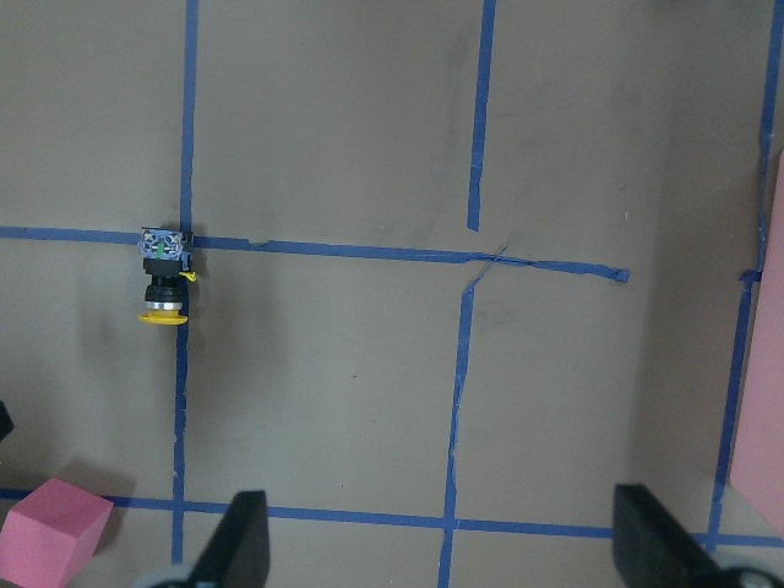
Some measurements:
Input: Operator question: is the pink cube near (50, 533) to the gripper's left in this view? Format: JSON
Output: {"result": true}
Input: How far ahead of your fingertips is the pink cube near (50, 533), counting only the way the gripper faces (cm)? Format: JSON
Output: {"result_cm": 27.2}
